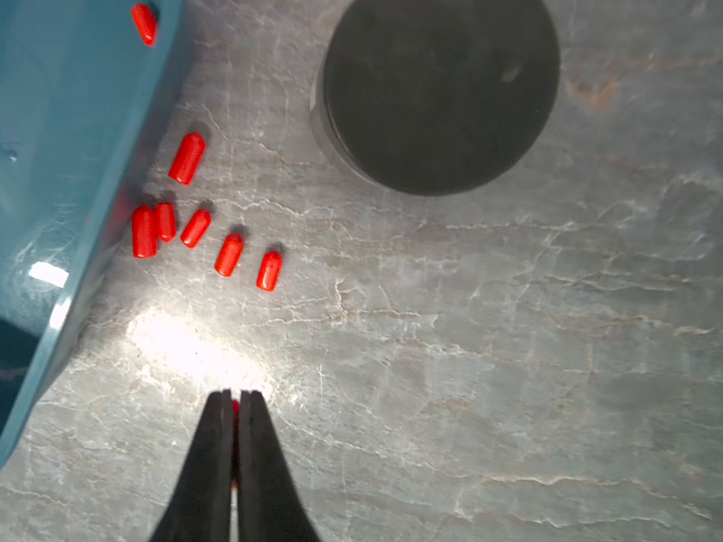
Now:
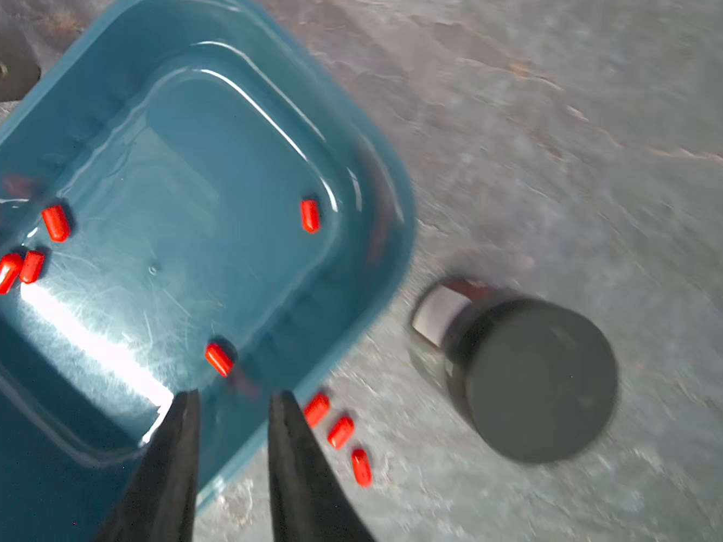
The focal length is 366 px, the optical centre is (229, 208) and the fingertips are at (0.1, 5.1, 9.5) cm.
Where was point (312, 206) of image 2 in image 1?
[144, 11]
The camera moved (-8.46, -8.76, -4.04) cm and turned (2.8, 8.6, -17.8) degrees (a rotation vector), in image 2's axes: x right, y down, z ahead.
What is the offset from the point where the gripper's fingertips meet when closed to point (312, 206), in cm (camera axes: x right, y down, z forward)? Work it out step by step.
Same point in image 1: (144, 11)
Lens distortion: small
Without the rotation = (144, 11) rotated by (-2.8, -8.6, 17.8) degrees = (151, 2)
Shift in y = 2 - 206 = -204 px
Pixels from centre = 2 - 208 = -206 px
Depth = (focal length * move down - pixels from centre * move ahead) / shift = (366 * (-8.76) - (-206) * (-4.04)) / (-204) = (-3206.16 - 832.24) / (-204) = -4038.4 / (-204) = 19.8 cm
Right of the camera = (x - centre x) * depth / focal length = (312 - 229) * 19.8 / 366 = 4.5 cm
Down from the camera = (y - centre y) * depth / focal length = (206 - 208) * 19.8 / 366 = -0.1 cm
From the fingertips = (right, down, depth) - fingertips = (4.5, -0.1, 19.8) - (0.1, 5.1, 9.5) = (4.4, -5.2, 10.3) cm
Between the fingers? no
